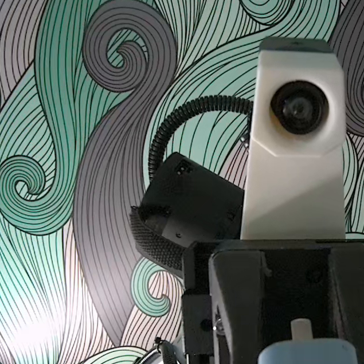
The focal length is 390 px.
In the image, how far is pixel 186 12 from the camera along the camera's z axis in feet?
2.631

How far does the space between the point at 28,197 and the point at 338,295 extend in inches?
34.65

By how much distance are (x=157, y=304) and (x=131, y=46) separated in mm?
477

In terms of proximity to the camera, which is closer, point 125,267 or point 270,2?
point 270,2

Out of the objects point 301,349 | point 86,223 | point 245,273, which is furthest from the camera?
point 86,223

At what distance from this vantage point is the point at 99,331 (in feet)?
2.967

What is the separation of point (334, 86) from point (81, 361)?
924mm

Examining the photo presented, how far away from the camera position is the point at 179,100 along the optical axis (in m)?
0.816

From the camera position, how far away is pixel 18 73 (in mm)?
925

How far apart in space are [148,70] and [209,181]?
0.609 meters

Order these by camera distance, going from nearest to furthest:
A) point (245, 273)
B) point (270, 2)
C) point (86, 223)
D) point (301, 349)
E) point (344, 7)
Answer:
point (301, 349) < point (245, 273) < point (344, 7) < point (270, 2) < point (86, 223)

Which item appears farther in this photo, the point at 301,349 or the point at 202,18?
the point at 202,18

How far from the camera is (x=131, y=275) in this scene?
0.871m

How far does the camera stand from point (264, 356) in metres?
0.092

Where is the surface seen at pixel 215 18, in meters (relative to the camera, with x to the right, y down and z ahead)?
(0.073, -0.279, 0.784)

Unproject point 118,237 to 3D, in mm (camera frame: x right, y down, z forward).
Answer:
(-119, 111, 878)

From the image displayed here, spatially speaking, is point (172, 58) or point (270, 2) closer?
point (270, 2)

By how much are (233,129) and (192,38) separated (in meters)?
0.173

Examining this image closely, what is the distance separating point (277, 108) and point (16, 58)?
85.6 cm

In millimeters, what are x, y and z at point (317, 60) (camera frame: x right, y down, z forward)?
(51, -43, 145)

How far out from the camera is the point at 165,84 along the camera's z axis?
824 millimetres

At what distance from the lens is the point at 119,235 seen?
87.7cm

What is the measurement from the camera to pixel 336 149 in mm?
154
